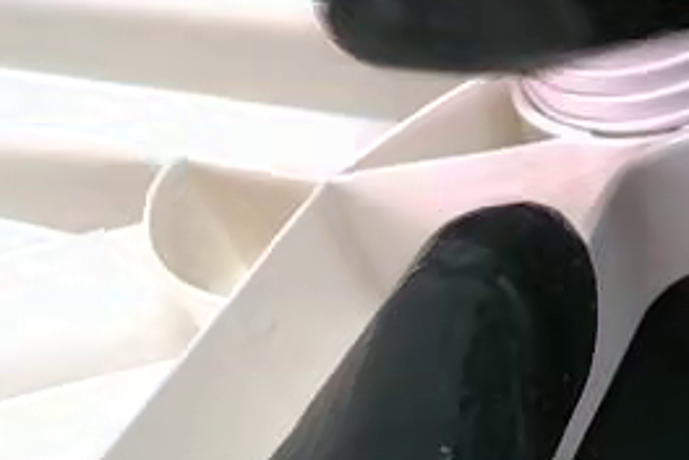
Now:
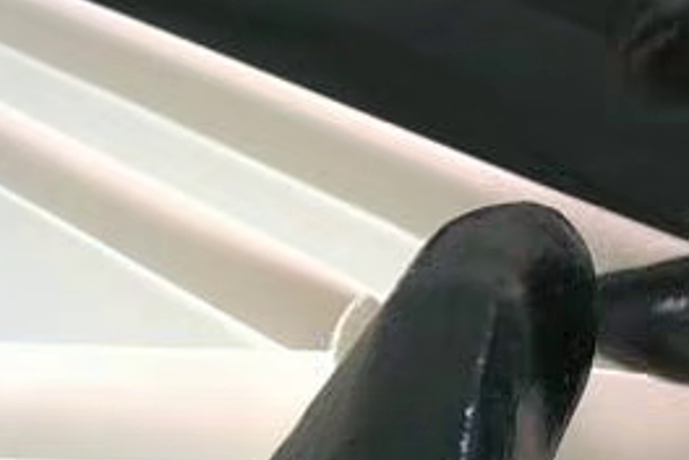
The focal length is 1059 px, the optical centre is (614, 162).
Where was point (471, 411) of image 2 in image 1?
on the gripper
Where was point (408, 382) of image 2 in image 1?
on the gripper
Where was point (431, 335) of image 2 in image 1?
on the gripper
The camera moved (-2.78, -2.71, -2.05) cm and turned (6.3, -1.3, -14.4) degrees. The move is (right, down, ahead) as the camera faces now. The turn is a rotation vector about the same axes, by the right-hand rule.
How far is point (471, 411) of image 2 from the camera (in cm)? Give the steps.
Match in image 1: it moves with the camera, so can't triangulate
Estimated depth ≈ 6.4 cm
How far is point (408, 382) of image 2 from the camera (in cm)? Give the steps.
Match in image 1: it moves with the camera, so can't triangulate
Estimated depth ≈ 6.6 cm
